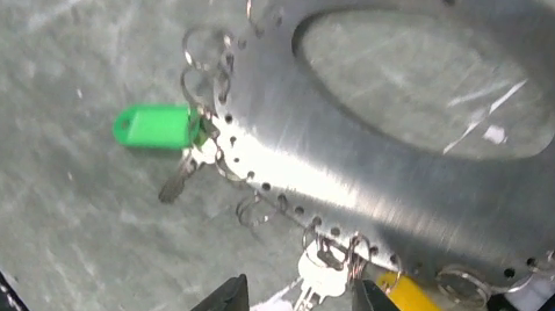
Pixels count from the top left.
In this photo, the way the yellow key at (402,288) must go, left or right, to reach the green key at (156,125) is left.
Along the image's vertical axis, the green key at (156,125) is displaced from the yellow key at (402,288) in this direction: up.
